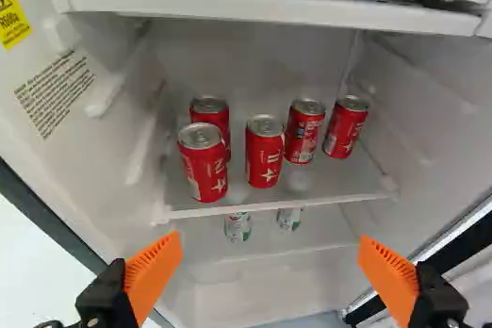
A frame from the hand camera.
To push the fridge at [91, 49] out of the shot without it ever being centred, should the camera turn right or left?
right
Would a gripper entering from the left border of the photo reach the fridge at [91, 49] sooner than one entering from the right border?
yes
